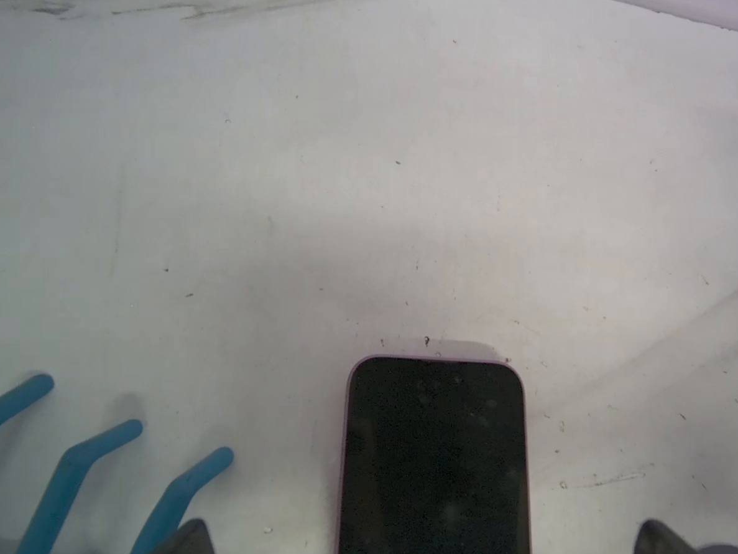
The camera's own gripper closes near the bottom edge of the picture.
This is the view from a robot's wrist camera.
The TCP must translate sideways to align with the purple-edged phone at (431, 443), by 0.001 meters to the right.
Only counting the approach direction, the purple-edged phone at (431, 443) is forward of the fingertip plane by 0.058 meters.
